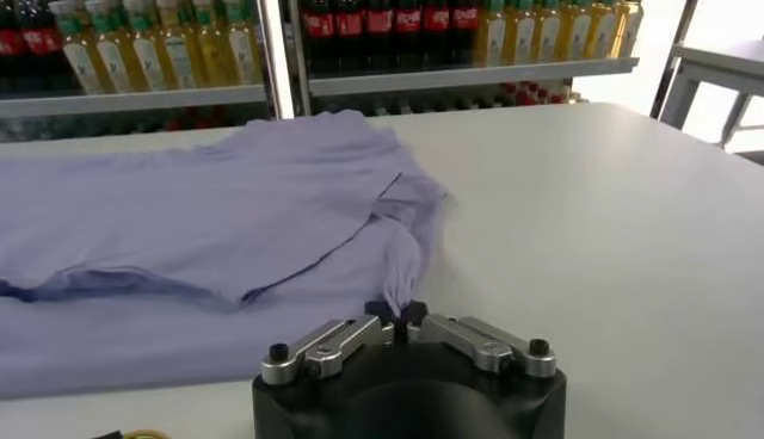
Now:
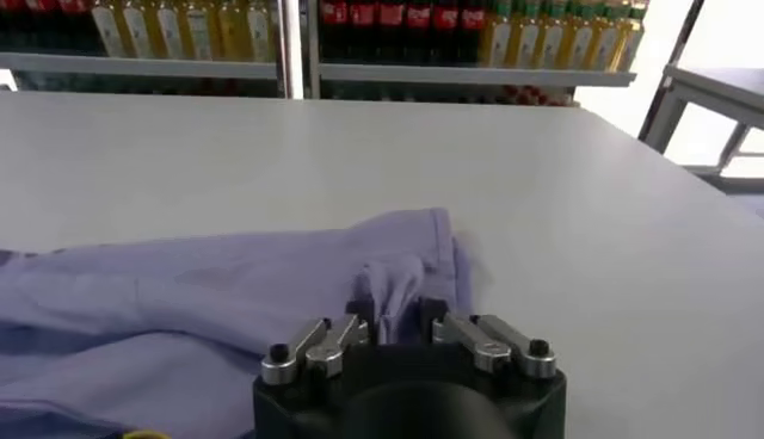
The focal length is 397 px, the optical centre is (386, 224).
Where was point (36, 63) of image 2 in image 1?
[10, 109]
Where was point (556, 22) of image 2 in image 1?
[552, 12]
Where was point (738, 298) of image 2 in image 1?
out of view
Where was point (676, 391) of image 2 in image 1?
out of view
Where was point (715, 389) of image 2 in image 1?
out of view
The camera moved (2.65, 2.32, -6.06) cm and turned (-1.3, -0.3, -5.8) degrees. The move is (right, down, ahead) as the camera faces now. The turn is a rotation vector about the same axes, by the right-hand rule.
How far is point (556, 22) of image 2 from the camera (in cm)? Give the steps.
Same point in image 1: (552, 12)
Lens distortion: small
Corrected for the turn = (552, 12) rotated by (1.3, 0.3, 5.8) degrees = (578, 18)
Parallax in x = 578 - 556 = 22 px
Pixels from centre = 578 - 386 = 192 px
Depth = (focal length * move right - pixels from centre * move ahead) / parallax = (397 * 2.65 - 192 * (-6.06)) / 22 = (1052.05 - (-1163.52)) / 22 = 2215.57 / 22 = 100.7 cm
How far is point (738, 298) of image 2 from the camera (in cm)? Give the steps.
Same point in image 1: out of view, so can't triangulate
Estimated depth ≈ 26.8 cm
